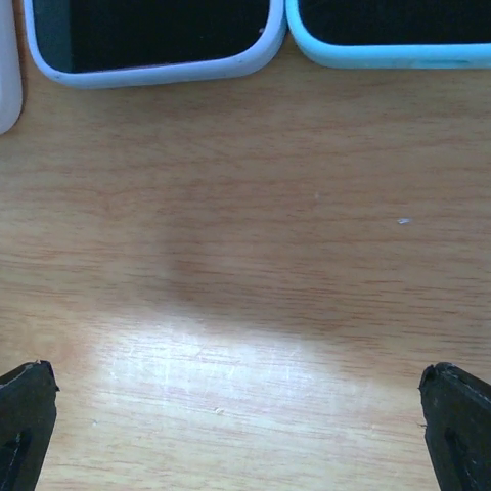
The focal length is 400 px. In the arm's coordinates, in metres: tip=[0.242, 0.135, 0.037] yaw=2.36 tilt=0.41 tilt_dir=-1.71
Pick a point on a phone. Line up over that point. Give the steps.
Phone: pixel (99, 43)
Spot straight below the gripper: (261, 341)
Error right in the picture ≈ -0.044 m
Error up in the picture ≈ 0.086 m
Picture right, in the arm's axes = (cos(yaw), sin(yaw)) = (cos(2.36), sin(2.36)) = (-0.710, 0.704)
Picture up, in the arm's axes = (-sin(yaw), cos(yaw)) = (-0.704, -0.710)
Move = error right × picture right + error up × picture up = -0.044 × (-0.710, 0.704) + 0.086 × (-0.704, -0.710) = (-0.029, -0.092) m
Target = tip + move = (0.242, 0.135) + (-0.029, -0.092) = (0.213, 0.043) m
Length of the move = √((-0.029)² + (-0.092)²) = 0.096 m
Lined up before the move (within 0.02 m)? 0.096 ≥ 0.02, so no
